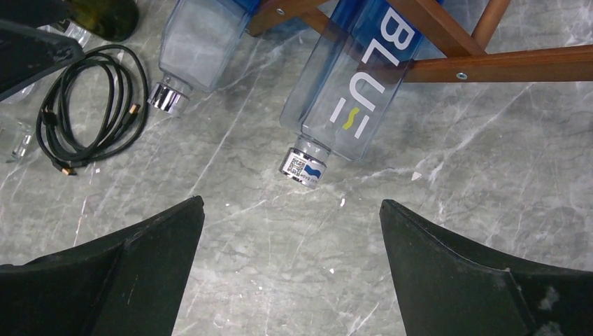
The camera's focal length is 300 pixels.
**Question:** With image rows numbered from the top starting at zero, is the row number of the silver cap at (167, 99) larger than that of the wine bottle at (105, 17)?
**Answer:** Yes

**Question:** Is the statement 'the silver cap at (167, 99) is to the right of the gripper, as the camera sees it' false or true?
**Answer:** False

